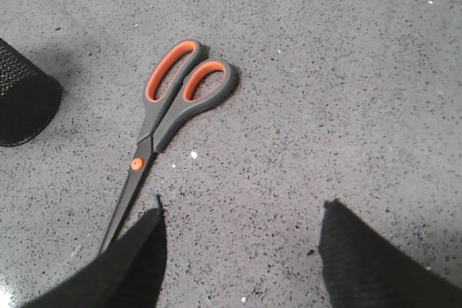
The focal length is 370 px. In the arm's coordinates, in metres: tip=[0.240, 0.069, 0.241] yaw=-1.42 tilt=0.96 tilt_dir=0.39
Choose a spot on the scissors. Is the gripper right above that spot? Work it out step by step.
Scissors: at (168, 112)
Where the gripper would land: (319, 291)
Gap right in the image ≈ -0.100 m
Gap up in the image ≈ 0.140 m
Image right, in the arm's axes = (cos(yaw), sin(yaw)) = (cos(-1.42), sin(-1.42)) = (0.150, -0.989)
Image up, in the arm's axes = (-sin(yaw), cos(yaw)) = (0.989, 0.150)
Move = gap right * image right + gap up * image up = -0.100 * (0.150, -0.989) + 0.140 * (0.989, 0.150) = (0.123, 0.120) m
Goal = tip + move = (0.240, 0.069) + (0.123, 0.120) = (0.363, 0.189) m
Length of the move = sqrt(0.123^2 + 0.120^2) = 0.172 m
Lined up (within 0.02 m)? 0.172 >= 0.02, so no
